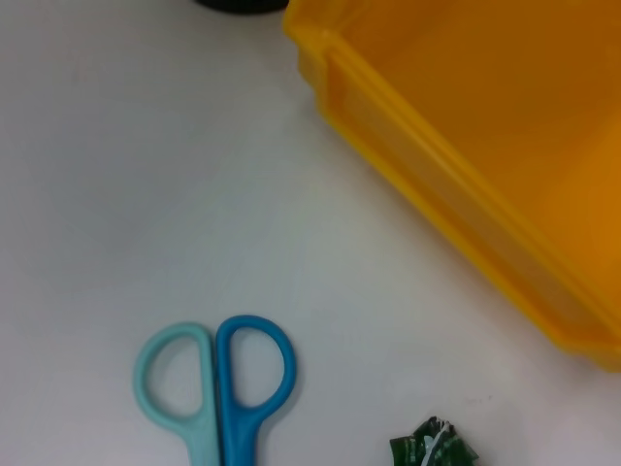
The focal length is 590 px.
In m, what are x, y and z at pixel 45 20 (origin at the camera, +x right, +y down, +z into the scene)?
(-0.102, -0.080, 0.223)

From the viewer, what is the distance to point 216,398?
0.645 ft

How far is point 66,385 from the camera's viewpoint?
0.20m

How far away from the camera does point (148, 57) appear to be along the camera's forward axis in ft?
0.73

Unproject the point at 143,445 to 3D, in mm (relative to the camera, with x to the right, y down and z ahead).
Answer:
(-57, 69, 195)

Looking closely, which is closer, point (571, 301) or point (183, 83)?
point (571, 301)

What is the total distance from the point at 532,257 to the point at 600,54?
119mm

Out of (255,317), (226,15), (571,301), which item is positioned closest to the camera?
(571,301)

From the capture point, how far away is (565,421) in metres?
0.20

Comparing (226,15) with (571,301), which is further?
(226,15)

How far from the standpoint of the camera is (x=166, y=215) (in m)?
0.21

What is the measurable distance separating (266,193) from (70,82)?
0.274 feet

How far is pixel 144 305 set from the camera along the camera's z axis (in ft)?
0.67

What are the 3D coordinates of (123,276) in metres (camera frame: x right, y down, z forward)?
(-0.067, 0.015, 0.206)

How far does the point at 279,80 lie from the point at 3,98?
0.331ft

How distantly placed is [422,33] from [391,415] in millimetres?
140

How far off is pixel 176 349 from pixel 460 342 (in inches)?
3.89

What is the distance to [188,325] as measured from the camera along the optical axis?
0.656 feet

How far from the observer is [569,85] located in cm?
22.8

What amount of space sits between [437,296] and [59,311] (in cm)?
13.1

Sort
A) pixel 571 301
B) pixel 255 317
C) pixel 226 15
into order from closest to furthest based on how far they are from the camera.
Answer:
pixel 571 301, pixel 255 317, pixel 226 15

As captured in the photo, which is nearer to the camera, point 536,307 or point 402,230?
point 536,307

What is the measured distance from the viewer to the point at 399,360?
0.20m
